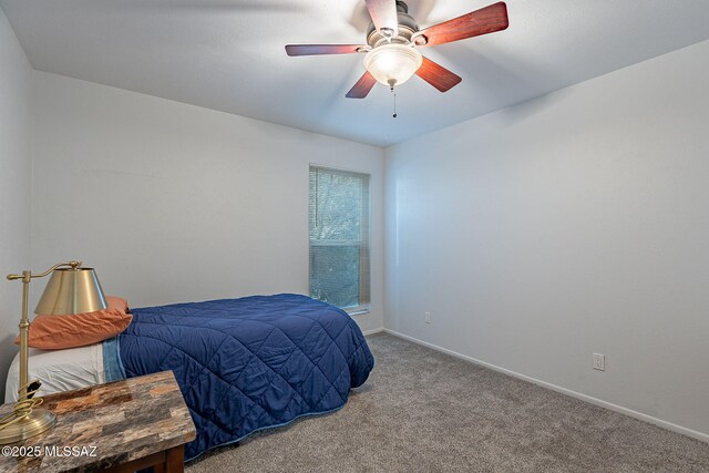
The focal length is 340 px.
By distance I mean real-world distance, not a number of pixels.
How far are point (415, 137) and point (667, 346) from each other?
9.26 feet

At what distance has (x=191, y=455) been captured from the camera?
1.80 meters

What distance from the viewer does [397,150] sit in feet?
13.6

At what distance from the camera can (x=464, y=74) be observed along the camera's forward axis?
2.44 m

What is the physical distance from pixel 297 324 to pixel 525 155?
231 cm

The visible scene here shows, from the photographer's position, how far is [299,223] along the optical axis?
365 centimetres

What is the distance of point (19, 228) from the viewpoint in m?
2.09

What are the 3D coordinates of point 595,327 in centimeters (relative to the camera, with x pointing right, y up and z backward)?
(174, -66, -247)

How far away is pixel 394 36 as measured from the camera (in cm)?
166

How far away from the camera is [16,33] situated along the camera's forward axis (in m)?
1.96

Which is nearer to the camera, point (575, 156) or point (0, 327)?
point (0, 327)

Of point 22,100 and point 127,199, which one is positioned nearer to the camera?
point 22,100

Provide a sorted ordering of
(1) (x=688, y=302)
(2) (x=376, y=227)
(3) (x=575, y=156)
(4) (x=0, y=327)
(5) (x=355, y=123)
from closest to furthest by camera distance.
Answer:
(4) (x=0, y=327) → (1) (x=688, y=302) → (3) (x=575, y=156) → (5) (x=355, y=123) → (2) (x=376, y=227)

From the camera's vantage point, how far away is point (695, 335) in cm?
206

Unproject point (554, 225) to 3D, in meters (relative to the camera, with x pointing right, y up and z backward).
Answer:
(1.58, 0.09, -2.70)

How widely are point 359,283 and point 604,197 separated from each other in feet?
8.61

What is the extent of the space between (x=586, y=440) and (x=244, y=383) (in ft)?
6.70

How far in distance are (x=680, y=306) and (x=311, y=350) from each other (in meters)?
2.34

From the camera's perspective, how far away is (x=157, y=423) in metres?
1.12

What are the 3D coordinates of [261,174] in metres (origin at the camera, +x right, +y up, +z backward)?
(-0.92, 0.62, -3.41)

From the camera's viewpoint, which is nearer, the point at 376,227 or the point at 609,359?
the point at 609,359

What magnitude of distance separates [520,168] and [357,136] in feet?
5.81

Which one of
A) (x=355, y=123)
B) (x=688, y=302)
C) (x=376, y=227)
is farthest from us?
(x=376, y=227)
